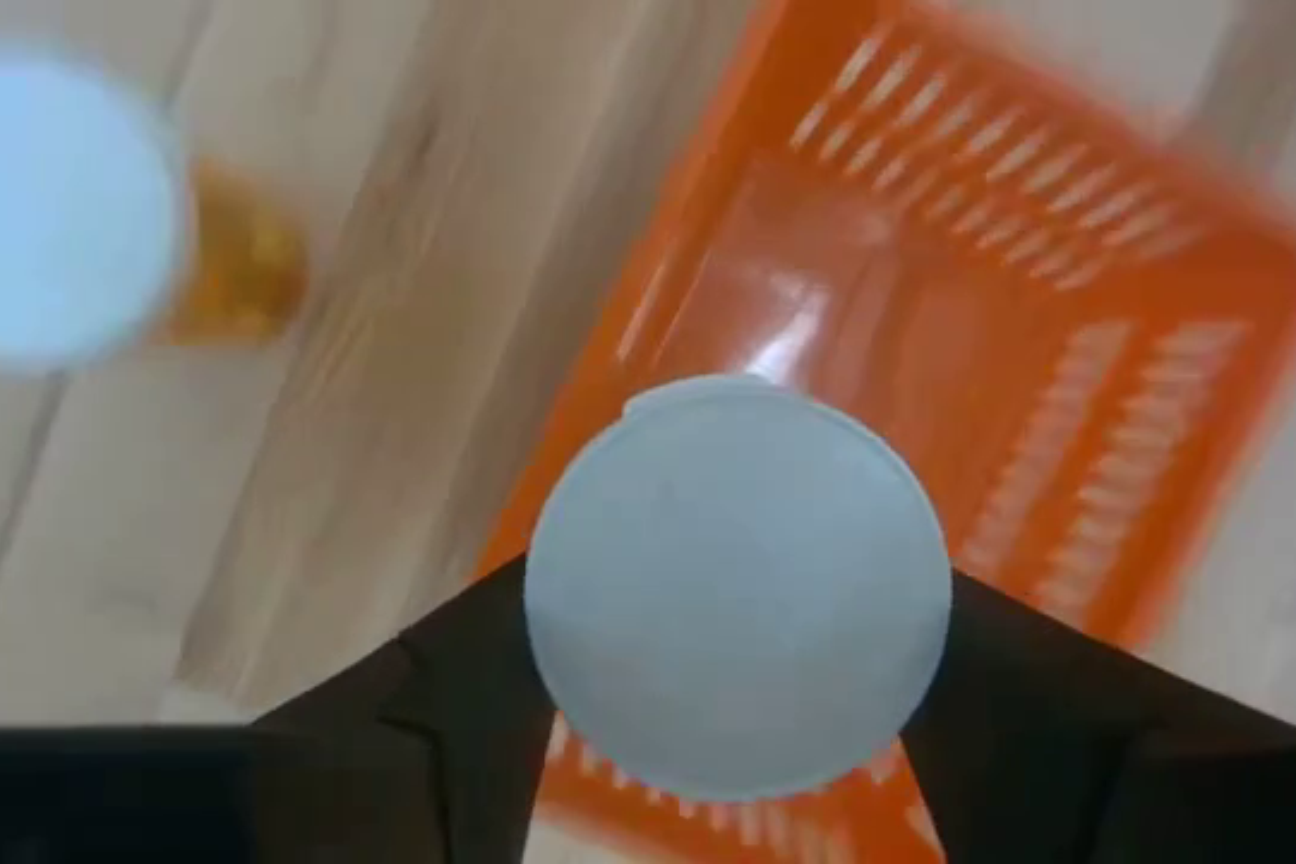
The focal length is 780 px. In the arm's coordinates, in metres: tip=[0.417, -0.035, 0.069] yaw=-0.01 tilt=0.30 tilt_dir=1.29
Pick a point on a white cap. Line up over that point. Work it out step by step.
White cap: at (738, 584)
Spot straight below the gripper: (715, 568)
Gap right in the image: about -0.002 m
Gap up in the image: about 0.005 m, after correcting for the viewing angle (in raw pixels, the point is below the landing spot)
Image right, in the arm's axes = (cos(yaw), sin(yaw)) = (cos(-0.01), sin(-0.01)) = (1.000, -0.010)
Image up, in the arm's axes = (-sin(yaw), cos(yaw)) = (0.010, 1.000)
Move = gap right * image right + gap up * image up = -0.002 * (1.000, -0.010) + 0.005 * (0.010, 1.000) = (-0.002, 0.005) m
New position = tip + move = (0.417, -0.035) + (-0.002, 0.005) = (0.415, -0.030) m
Length of the move = sqrt((-0.002)^2 + 0.005^2) = 0.005 m
Lined up already (within 0.02 m)? 0.005 < 0.02, so yes
